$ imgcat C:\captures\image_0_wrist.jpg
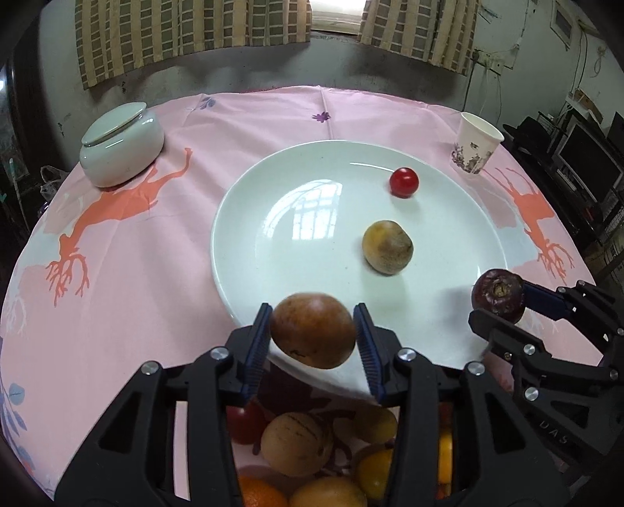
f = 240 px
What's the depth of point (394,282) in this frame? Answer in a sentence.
The estimated depth of point (394,282) from the camera is 18.1 cm.
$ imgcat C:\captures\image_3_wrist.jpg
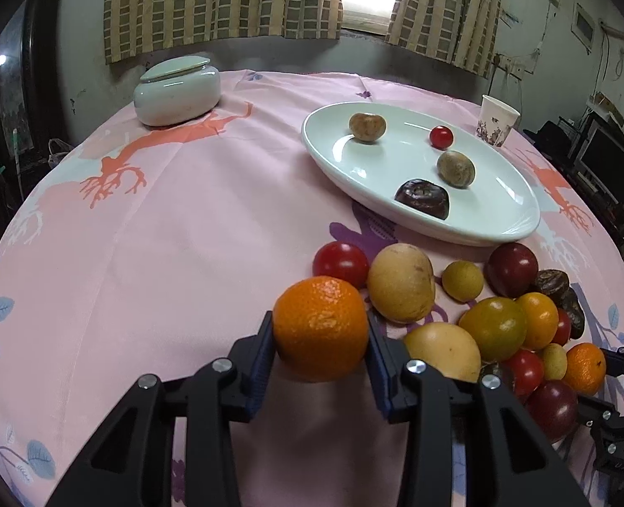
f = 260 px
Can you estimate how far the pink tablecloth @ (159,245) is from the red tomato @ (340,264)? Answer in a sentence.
distance from the red tomato @ (340,264) to the pink tablecloth @ (159,245) is roughly 12.1 cm
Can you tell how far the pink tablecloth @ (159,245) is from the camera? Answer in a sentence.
The camera is separated from the pink tablecloth @ (159,245) by 15.3 cm.
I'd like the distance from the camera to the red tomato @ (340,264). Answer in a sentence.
The estimated depth of the red tomato @ (340,264) from the camera is 13.1 cm.
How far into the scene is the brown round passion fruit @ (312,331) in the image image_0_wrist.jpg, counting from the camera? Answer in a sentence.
Looking through the camera, the brown round passion fruit @ (312,331) in the image image_0_wrist.jpg is about 8.9 cm away.
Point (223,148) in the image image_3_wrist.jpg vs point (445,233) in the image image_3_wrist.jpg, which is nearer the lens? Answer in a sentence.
Of point (223,148) in the image image_3_wrist.jpg and point (445,233) in the image image_3_wrist.jpg, the shallower in depth is point (445,233) in the image image_3_wrist.jpg.
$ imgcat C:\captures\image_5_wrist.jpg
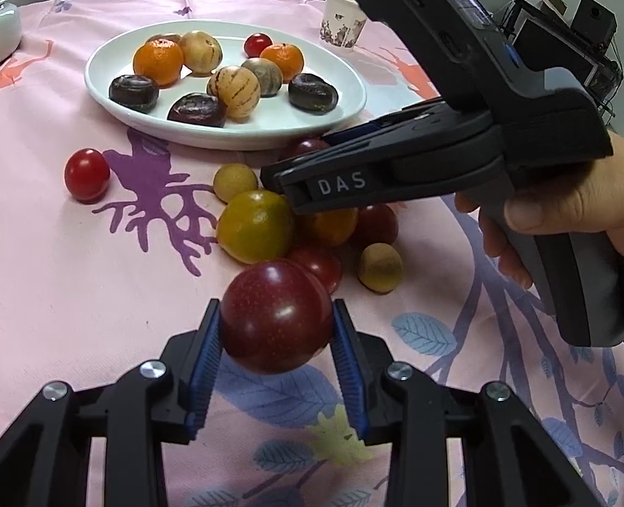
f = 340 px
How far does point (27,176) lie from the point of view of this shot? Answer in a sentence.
Point (27,176) is at a depth of 16.0 cm.
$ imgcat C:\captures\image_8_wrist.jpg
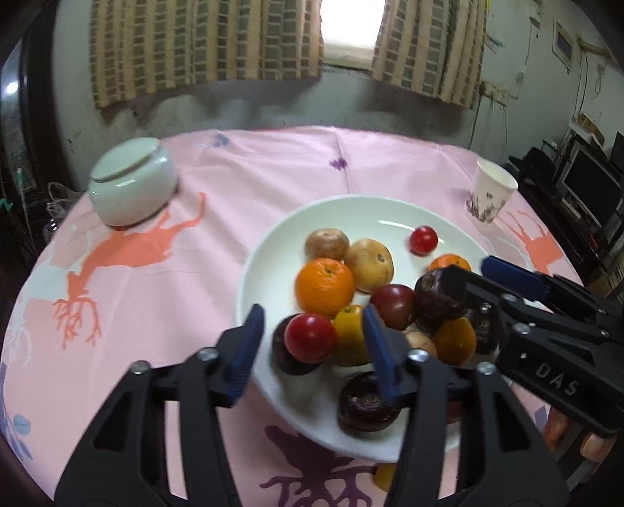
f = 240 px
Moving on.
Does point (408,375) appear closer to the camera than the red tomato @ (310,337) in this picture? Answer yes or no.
yes
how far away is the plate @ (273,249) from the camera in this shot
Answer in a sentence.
The depth of the plate @ (273,249) is 20.8 cm.
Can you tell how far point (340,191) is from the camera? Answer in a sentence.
Point (340,191) lies at roughly 31.1 cm from the camera.
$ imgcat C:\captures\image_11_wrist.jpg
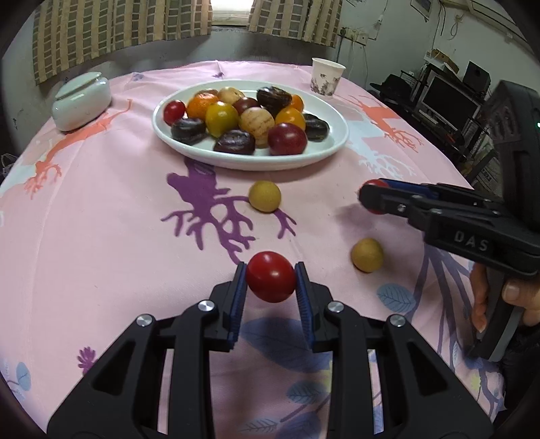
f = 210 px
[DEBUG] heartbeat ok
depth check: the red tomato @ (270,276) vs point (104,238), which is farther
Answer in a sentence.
Of the pair the red tomato @ (270,276) and point (104,238), the one farther out is point (104,238).
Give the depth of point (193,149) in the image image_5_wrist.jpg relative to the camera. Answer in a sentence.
The depth of point (193,149) in the image image_5_wrist.jpg is 20.9 cm.
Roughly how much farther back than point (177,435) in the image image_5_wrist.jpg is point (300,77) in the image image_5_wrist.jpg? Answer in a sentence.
The depth of point (300,77) in the image image_5_wrist.jpg exceeds that of point (177,435) in the image image_5_wrist.jpg by 20.4 cm.
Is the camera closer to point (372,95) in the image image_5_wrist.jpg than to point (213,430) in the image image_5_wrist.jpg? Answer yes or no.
no
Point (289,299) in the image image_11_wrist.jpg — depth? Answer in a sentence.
The range from the camera to point (289,299) in the image image_11_wrist.jpg is 13.4 cm.
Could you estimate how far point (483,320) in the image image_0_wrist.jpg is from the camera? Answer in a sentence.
Along the camera's viewing axis, point (483,320) in the image image_0_wrist.jpg is 10.8 cm out.
